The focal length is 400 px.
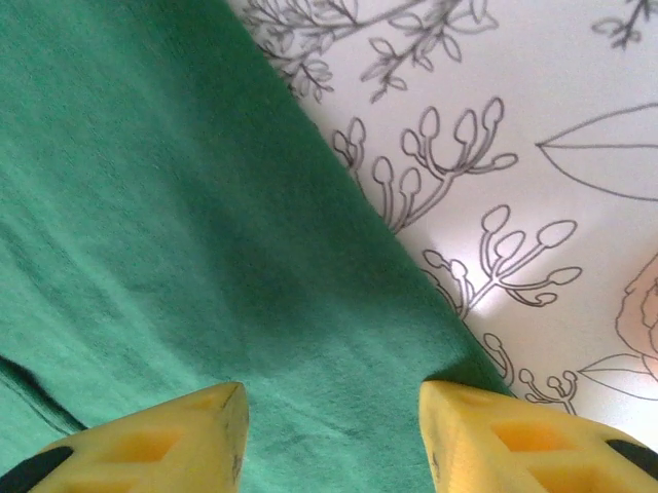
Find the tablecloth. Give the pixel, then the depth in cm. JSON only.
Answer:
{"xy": [509, 298], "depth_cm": 7.3}

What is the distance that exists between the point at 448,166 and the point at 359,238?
0.070ft

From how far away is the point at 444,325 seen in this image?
80mm

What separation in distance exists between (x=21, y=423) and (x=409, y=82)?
205mm

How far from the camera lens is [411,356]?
8.7 cm

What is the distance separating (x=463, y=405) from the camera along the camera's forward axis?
0.248 ft

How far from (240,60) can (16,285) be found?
10.3cm

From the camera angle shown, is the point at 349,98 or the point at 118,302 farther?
the point at 118,302

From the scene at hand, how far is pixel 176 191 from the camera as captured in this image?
85 millimetres

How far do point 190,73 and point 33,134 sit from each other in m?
0.045

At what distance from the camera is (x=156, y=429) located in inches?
2.76

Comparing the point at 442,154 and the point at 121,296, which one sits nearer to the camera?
the point at 442,154

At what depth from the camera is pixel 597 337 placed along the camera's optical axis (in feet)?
0.234

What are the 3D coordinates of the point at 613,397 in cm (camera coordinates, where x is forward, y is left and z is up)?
(7.7, -5.4, -2.9)

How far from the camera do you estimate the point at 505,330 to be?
0.251 ft

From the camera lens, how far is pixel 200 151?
0.078 m

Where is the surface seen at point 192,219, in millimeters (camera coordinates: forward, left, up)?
(87, 30, 6)
